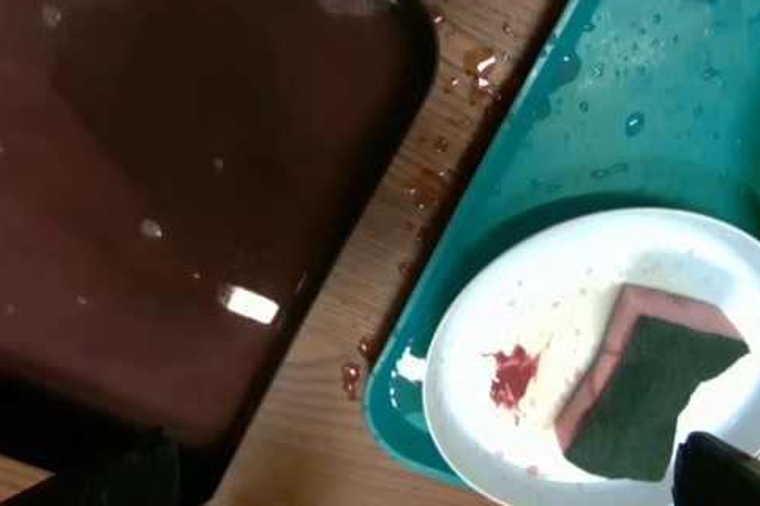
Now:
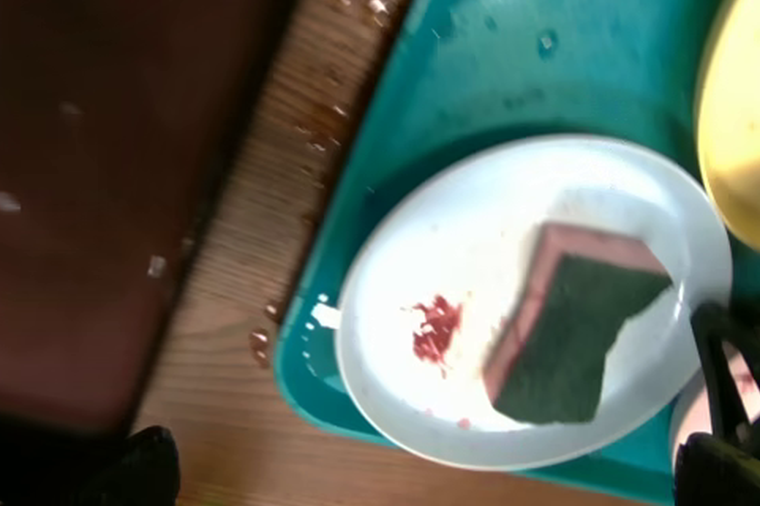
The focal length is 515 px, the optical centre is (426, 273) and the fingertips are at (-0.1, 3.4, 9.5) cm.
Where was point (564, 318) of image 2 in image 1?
[639, 376]
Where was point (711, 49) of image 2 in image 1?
out of view
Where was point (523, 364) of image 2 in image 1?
[596, 417]
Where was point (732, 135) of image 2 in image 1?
out of view
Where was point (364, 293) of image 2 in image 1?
[450, 337]
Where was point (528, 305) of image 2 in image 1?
[604, 361]
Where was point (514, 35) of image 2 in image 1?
[604, 116]
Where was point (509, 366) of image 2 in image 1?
[582, 417]
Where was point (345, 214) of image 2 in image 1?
[440, 265]
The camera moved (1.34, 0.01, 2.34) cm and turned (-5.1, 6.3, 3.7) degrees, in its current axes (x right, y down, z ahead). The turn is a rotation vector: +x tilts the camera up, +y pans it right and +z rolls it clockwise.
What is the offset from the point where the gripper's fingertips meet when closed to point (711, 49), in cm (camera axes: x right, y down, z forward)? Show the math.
Match in image 1: out of view, so can't triangulate
Depth ≈ 19.4 cm
Right of the camera ≈ 10.9 cm
Down from the camera ≈ -8.5 cm
From the fingertips = (right, down, depth) − fingertips = (10.9, -8.5, 19.4) − (-0.1, 3.4, 9.5) = (11.0, -11.9, 9.9) cm
Between the fingers? no
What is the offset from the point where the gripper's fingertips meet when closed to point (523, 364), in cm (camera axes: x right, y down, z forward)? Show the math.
Match in image 1: (596, 417)
Lens distortion: small
With the camera's turn undone = (596, 417) rotated by (5.1, -6.3, -3.7) degrees = (540, 356)
Disparity in x = 540 − 523 = 17 px
Pixels from centre = 540 − 426 = 114 px
Depth = (focal length × move right − pixels from centre × move ahead) / disparity = (515 × 1.34 − 114 × 2.34) / 17 = (690.1 − 266.76) / 17 = 423.34 / 17 = 24.9 cm
Right of the camera = (x − centre x) × depth / focal length = (523 − 426) × 24.9 / 515 = 4.7 cm
Down from the camera = (y − centre y) × depth / focal length = (364 − 273) × 24.9 / 515 = 4.4 cm
From the fingertips = (right, down, depth) − fingertips = (4.7, 4.4, 24.9) − (-0.1, 3.4, 9.5) = (4.8, 1.0, 15.4) cm
Between the fingers? no
